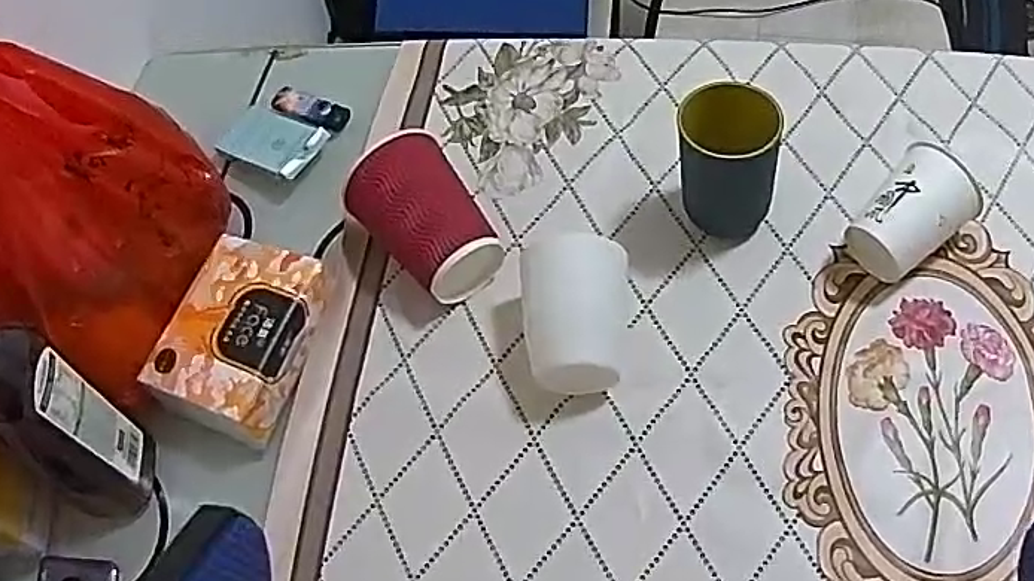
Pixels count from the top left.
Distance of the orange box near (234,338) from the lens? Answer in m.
~0.579 m
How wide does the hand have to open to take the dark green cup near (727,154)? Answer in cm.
~6.7 cm
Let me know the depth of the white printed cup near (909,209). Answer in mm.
~618 mm
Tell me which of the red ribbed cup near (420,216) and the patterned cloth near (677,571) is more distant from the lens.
The red ribbed cup
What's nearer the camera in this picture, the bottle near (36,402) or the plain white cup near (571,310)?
The bottle
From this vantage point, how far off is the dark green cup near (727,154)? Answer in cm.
~65.3 cm
